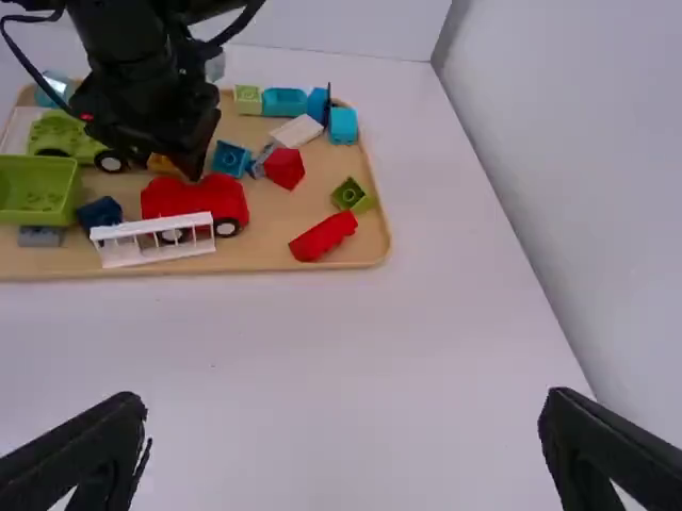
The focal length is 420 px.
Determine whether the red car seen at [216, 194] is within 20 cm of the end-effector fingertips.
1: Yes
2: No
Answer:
2
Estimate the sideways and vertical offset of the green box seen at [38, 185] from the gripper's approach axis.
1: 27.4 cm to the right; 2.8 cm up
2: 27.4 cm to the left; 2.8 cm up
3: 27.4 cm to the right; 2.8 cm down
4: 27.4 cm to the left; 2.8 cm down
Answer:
4
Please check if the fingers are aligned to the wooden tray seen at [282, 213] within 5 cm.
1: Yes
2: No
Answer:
2
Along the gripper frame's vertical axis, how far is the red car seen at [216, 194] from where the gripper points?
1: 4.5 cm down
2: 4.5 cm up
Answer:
1
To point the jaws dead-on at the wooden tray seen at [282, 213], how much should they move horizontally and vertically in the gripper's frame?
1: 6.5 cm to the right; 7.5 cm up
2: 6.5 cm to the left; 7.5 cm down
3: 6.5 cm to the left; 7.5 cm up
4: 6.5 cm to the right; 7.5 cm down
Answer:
2
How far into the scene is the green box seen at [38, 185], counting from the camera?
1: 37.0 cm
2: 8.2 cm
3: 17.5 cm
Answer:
1
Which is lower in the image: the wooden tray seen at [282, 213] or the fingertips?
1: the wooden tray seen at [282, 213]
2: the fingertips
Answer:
2
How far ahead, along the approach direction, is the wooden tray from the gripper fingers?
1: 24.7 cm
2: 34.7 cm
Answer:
2
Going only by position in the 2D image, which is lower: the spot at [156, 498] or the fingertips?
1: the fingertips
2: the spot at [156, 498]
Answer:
2
